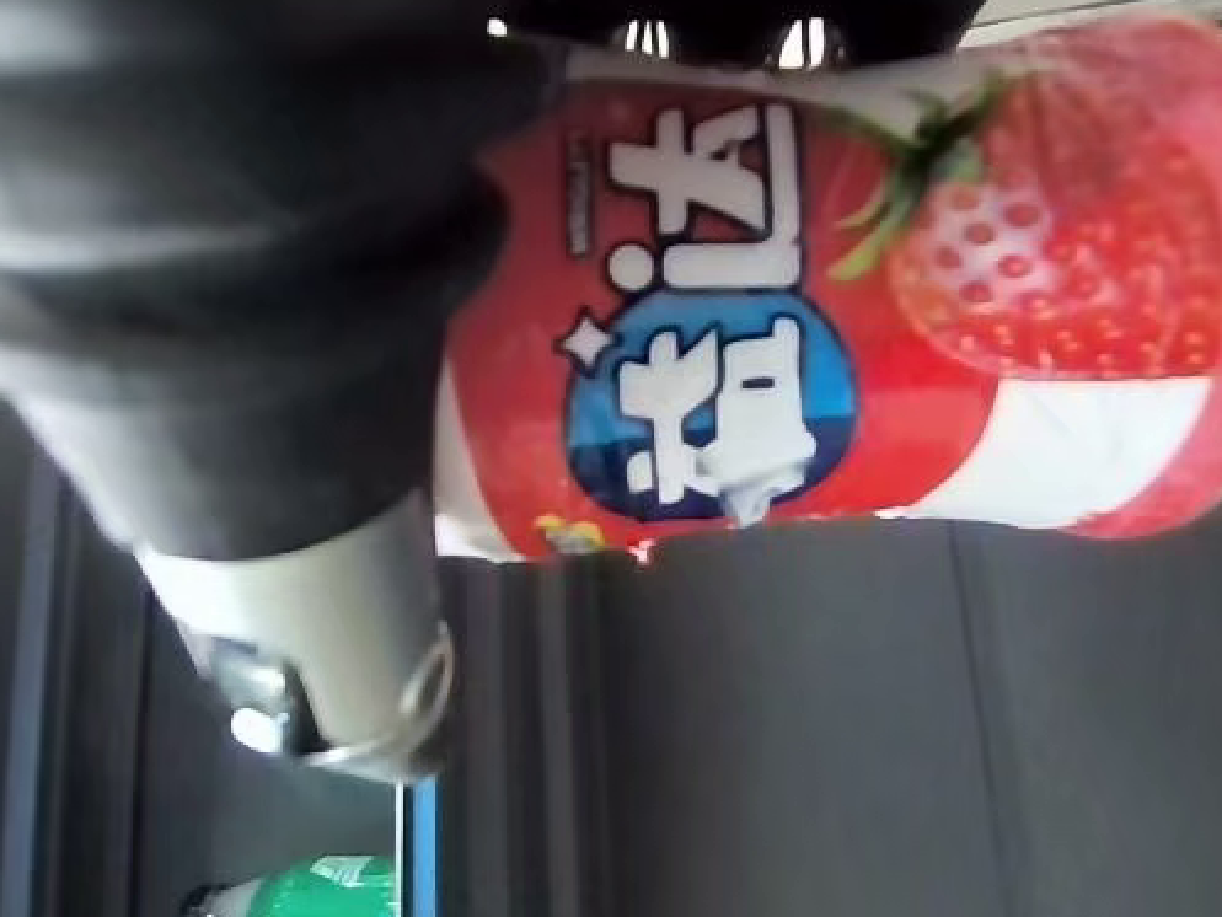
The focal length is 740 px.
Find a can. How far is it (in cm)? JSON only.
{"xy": [989, 283], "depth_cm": 7.9}
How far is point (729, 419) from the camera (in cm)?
8.1
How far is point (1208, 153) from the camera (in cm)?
7.5
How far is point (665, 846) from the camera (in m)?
0.519
